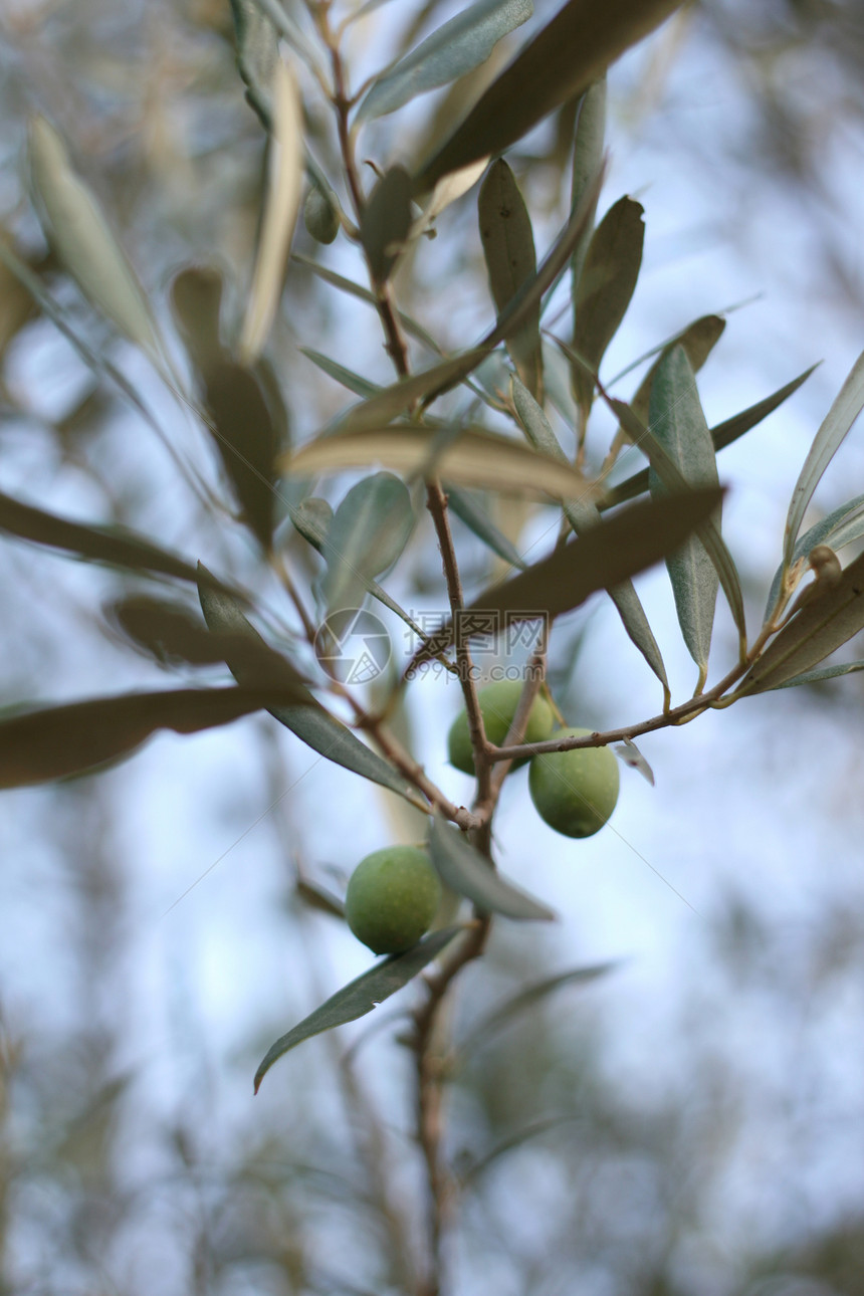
(1) Estimate the camera's range to the point at (180, 712). Use inches. Leave out the unit.
Solution: 5.8
(2) From the camera, how far is the point at (346, 591)? Use inches. Leave out the unit.
Solution: 6.6
(3) In this photo, does the green unripe fruit seen at (393, 898) lie less than 10 in from the point the shot was taken from?
Solution: yep
(4) what depth is the olive leaf seen at (696, 470) at
Use inches. Leave out the unit.
Solution: 7.5
(5) What's the range from the camera to the point at (501, 261)? Use inches. Leave out the unit.
Solution: 7.9
(6) What's the camera depth reading for the point at (547, 85)? Use inches. Leave out the unit.
Solution: 6.4
